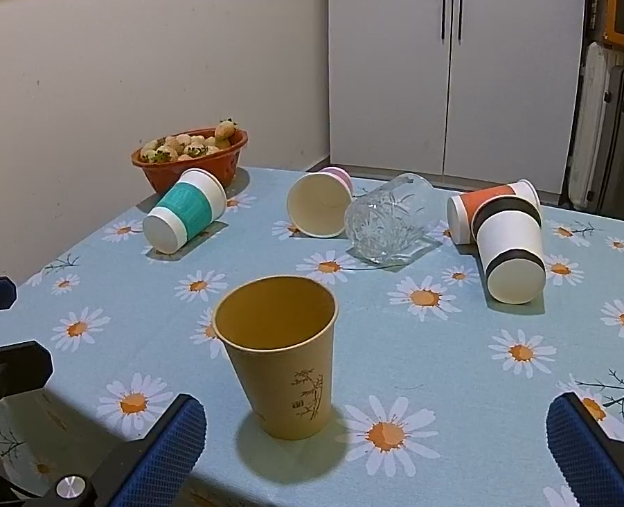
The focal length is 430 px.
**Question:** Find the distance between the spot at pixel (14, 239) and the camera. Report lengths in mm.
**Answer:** 658 millimetres or so.

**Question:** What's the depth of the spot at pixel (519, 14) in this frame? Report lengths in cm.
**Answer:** The spot at pixel (519, 14) sits about 125.1 centimetres away.

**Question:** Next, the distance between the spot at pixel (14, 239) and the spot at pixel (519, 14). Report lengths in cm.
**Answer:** Looks like 165.6 centimetres.

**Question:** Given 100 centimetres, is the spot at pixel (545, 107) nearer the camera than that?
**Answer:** No.

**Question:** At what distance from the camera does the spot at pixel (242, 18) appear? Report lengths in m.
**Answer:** Close to 1.158 metres.

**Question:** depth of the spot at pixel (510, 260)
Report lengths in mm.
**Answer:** Depth: 330 millimetres.

